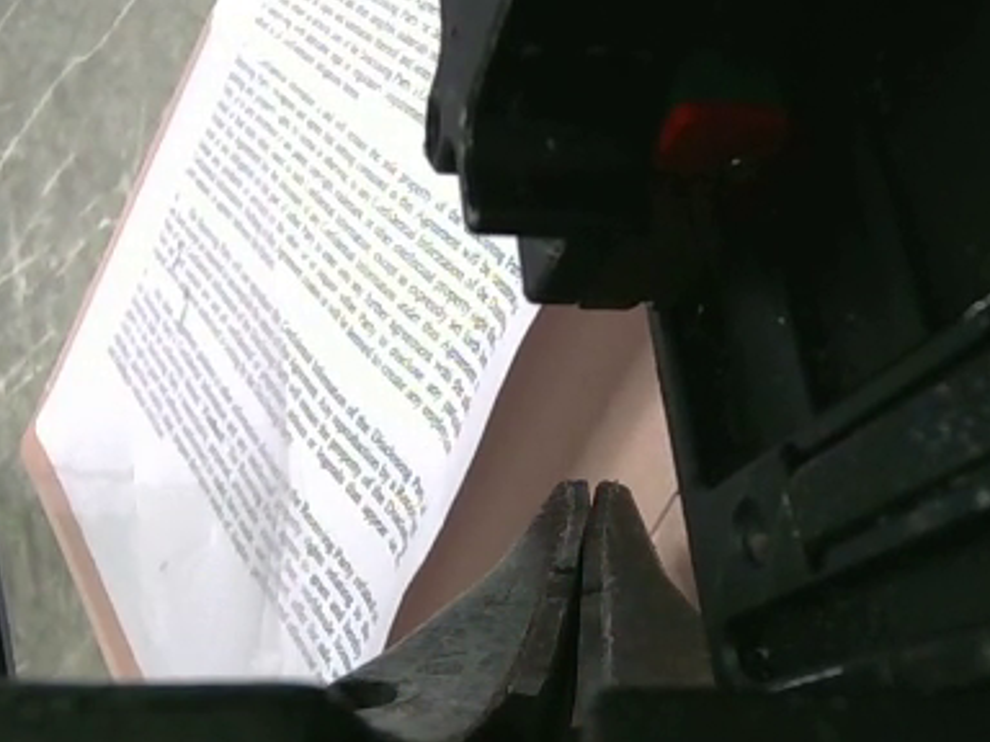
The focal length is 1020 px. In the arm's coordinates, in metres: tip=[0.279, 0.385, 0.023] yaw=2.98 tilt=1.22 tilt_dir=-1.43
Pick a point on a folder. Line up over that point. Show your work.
Folder: at (558, 413)
Where the gripper would land: (665, 515)
Offset right in the picture ~ -0.023 m
Offset up in the picture ~ 0.019 m
Picture right, in the arm's axes = (cos(yaw), sin(yaw)) = (cos(2.98), sin(2.98)) = (-0.987, 0.161)
Picture up, in the arm's axes = (-sin(yaw), cos(yaw)) = (-0.161, -0.987)
Move = offset right * picture right + offset up * picture up = -0.023 * (-0.987, 0.161) + 0.019 * (-0.161, -0.987) = (0.020, -0.022) m
Target = tip + move = (0.279, 0.385) + (0.020, -0.022) = (0.299, 0.363) m
Length of the move = sqrt(0.020**2 + (-0.022)**2) = 0.030 m
Lined up before moving (within 0.02 m)? 0.030 >= 0.02, so no
